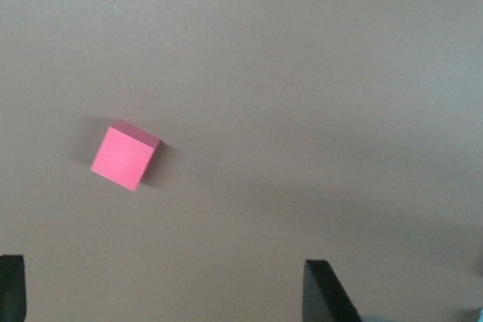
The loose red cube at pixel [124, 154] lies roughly 16.2 inches from the fingertips.
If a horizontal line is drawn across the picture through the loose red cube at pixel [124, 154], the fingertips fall below it.
